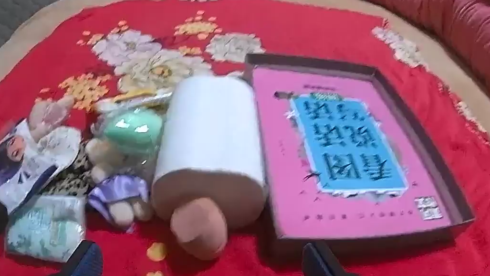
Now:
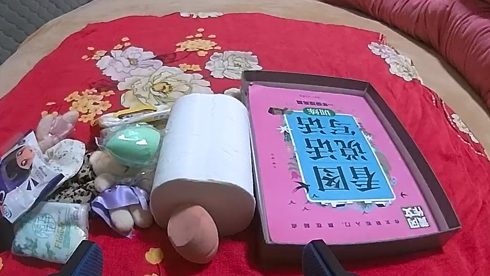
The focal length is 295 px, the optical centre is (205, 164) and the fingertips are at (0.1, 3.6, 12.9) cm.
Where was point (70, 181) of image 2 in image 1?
[65, 172]
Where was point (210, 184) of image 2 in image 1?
[217, 173]
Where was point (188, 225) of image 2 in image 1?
[195, 219]
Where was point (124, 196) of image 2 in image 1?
[124, 187]
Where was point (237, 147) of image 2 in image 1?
[245, 133]
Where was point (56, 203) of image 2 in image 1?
[50, 196]
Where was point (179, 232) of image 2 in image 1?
[184, 227]
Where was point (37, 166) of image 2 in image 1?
[29, 157]
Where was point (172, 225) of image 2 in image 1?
[176, 219]
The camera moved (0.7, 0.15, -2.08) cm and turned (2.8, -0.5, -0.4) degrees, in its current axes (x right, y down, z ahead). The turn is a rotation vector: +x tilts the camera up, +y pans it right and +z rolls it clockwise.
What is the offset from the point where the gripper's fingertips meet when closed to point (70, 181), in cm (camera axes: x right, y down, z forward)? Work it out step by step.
Match in image 1: (65, 172)
Lens distortion: too large to triangulate
Estimated depth ~ 30.0 cm
Right of the camera ~ -14.7 cm
Down from the camera ~ 1.9 cm
From the fingertips = (right, down, depth) - fingertips = (-14.7, 1.9, 30.0) - (0.1, 3.6, 12.9) = (-14.8, -1.7, 17.1) cm
Between the fingers? no
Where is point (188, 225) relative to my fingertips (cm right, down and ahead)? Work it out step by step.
Match in image 1: (195, 219)
Lens distortion: small
Without the rotation = (195, 219) rotated by (-2.8, 0.5, 0.4) degrees = (197, 234)
Disparity in x = 197 - 188 = 9 px, too small to triangulate
Estimated depth ~ 22.7 cm
Right of the camera = (x - centre x) * depth / focal length = (188 - 205) * 22.7 / 295 = -1.3 cm
Down from the camera = (y - centre y) * depth / focal length = (225 - 164) * 22.7 / 295 = 4.7 cm
From the fingertips = (right, down, depth) - fingertips = (-1.3, 4.7, 22.7) - (0.1, 3.6, 12.9) = (-1.4, 1.1, 9.8) cm
Between the fingers? no
